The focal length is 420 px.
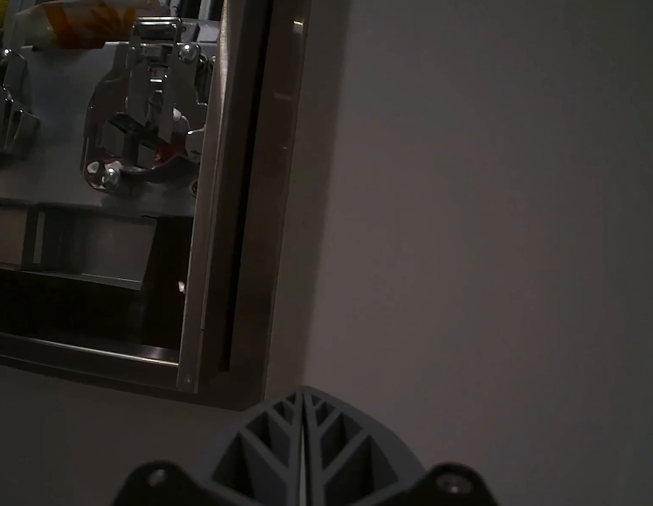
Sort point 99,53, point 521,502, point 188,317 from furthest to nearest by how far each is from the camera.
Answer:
point 521,502
point 99,53
point 188,317

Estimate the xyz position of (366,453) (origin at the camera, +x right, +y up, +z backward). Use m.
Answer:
(0.009, -0.044, -0.089)

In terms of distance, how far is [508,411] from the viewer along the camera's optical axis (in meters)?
0.256

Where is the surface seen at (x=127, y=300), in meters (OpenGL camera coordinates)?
(-0.110, -0.025, -0.219)

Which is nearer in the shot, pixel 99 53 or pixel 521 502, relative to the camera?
pixel 99 53

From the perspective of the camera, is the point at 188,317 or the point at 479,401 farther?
the point at 479,401

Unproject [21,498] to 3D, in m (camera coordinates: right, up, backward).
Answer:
(-0.235, -0.187, -0.264)

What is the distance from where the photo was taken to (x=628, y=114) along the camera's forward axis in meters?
0.258

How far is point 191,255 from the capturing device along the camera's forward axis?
20.7 cm

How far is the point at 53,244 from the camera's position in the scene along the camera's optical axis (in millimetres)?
240

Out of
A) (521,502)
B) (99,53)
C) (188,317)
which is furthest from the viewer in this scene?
(521,502)

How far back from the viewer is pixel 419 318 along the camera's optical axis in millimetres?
258

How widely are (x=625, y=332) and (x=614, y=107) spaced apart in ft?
0.482

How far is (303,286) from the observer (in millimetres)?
260

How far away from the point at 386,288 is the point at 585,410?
0.156 m

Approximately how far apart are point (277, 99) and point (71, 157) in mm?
127

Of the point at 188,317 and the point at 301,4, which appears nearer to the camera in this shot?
the point at 188,317

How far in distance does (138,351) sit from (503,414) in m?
0.226

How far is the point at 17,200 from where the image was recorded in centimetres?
23.6

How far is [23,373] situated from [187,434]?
5.16 inches

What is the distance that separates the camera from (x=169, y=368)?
0.686ft

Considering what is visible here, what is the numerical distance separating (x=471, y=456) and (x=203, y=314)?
193mm

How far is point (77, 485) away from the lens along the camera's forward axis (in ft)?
0.864
